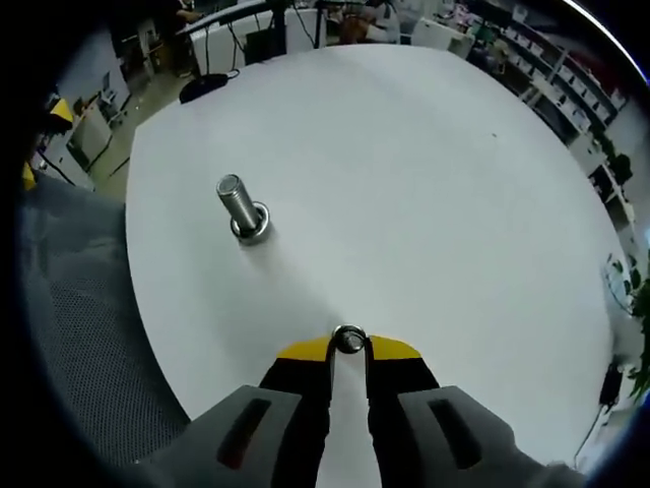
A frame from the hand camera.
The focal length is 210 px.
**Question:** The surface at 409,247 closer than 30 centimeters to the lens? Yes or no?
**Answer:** yes

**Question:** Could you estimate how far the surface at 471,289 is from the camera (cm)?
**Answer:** 18 centimeters

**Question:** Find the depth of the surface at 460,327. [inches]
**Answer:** 6 inches

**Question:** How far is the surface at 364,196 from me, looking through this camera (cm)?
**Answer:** 21 centimeters

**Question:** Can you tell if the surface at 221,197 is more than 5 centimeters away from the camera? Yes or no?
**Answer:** yes

